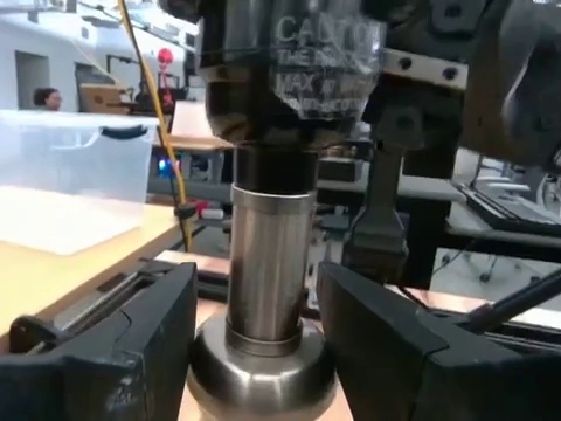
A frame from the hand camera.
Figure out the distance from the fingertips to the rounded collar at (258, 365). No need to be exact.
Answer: Around 3 centimeters.
